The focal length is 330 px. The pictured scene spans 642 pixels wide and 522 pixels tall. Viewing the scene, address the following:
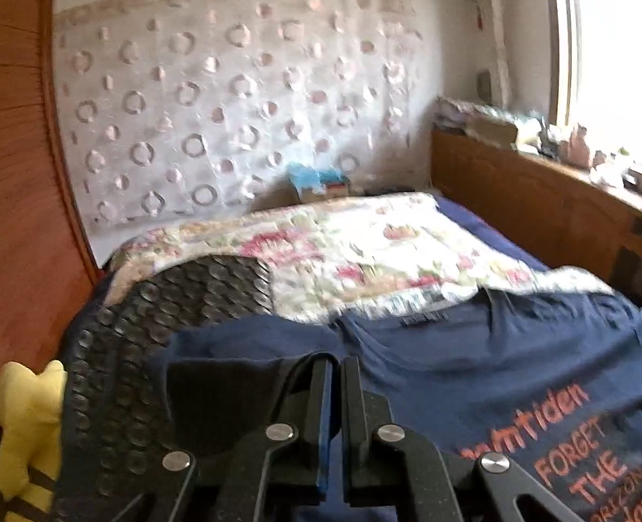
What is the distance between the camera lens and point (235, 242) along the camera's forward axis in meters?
1.17

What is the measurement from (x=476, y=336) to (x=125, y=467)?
349 millimetres

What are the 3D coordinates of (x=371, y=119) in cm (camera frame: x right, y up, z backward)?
(30.2, 87.9, -192.5)

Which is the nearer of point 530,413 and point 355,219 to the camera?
point 530,413

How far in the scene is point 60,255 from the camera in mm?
776

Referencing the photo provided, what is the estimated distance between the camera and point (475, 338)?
333 mm

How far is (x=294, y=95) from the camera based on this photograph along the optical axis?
5.769ft

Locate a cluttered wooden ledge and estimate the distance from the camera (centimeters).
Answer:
(589, 183), 109.7 centimeters

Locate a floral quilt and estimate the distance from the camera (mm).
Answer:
(346,253), 1063 mm

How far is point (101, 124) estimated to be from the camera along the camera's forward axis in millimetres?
1453

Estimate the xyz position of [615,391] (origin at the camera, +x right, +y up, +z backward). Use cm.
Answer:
(30.6, -12.9, -22.6)

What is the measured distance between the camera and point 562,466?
0.586ft

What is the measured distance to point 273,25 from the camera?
1518mm

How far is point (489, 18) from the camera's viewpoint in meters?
1.52

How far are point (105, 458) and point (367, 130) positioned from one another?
2068mm

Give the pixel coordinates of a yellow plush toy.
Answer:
[26,453]

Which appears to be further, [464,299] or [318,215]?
[318,215]

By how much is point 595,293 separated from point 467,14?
231.2cm

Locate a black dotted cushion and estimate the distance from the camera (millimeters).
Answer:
(156, 329), 246 millimeters

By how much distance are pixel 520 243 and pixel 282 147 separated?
1.45 metres

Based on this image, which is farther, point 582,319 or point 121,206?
point 121,206
